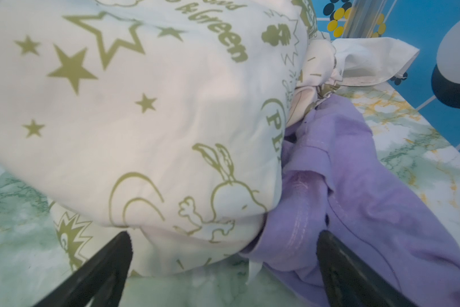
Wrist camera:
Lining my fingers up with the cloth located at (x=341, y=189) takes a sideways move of 86 millimeters right.
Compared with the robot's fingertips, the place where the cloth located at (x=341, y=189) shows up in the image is higher.
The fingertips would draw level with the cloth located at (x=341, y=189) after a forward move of 42 millimeters.
